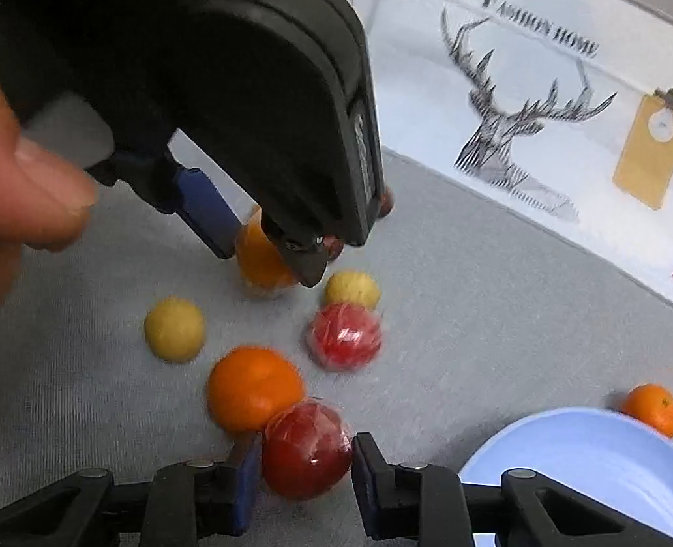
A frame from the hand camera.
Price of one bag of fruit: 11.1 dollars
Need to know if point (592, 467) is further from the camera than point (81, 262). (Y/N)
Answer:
N
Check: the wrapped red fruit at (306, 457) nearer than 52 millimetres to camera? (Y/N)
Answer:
N
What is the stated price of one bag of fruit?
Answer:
The stated price of one bag of fruit is 11.1 dollars.
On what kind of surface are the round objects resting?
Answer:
They are resting on a flat grey surface that appears to have a fabric-like texture.
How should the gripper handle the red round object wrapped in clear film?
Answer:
It should close gently around the object and hold it with light pressure so that neither the object nor its wrapping is damaged.
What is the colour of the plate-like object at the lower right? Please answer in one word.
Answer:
Blue
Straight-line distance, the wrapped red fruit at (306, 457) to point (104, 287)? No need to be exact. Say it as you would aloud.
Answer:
One hundred fifty-three millimetres
